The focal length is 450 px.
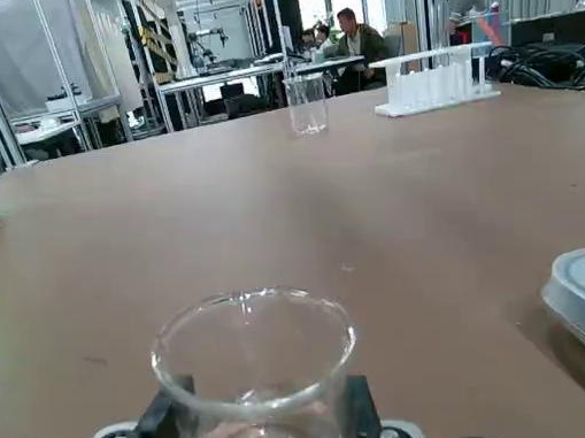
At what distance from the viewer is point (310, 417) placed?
4.94 inches

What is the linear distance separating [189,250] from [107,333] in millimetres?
128

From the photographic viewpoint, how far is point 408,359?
0.219m

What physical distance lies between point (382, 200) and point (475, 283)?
0.179 metres

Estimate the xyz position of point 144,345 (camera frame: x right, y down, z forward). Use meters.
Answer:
(-0.092, 0.078, 0.273)

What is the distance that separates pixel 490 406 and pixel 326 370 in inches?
3.15

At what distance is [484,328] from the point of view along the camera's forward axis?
23.0 cm

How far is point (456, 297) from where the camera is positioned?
26.1 centimetres

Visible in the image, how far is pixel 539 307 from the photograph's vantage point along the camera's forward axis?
0.779 ft

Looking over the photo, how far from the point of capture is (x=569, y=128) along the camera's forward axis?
0.557m

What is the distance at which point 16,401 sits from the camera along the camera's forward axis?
243mm

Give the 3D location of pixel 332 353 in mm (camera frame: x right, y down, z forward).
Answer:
(14, 47, 152)

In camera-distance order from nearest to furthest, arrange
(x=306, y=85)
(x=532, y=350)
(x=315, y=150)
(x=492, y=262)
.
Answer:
(x=532, y=350), (x=492, y=262), (x=315, y=150), (x=306, y=85)

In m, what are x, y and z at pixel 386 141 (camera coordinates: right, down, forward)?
(0.140, -0.114, 0.663)

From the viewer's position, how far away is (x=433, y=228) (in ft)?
1.171

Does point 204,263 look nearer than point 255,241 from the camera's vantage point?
Yes

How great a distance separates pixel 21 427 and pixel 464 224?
0.322 m

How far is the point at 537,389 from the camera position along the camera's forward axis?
0.611 feet

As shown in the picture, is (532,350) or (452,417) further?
(532,350)

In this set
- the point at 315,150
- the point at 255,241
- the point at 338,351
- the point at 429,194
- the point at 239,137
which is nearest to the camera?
the point at 338,351

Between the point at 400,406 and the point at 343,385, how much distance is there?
0.254ft

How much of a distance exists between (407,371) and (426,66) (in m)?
0.786

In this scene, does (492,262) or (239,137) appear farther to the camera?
(239,137)
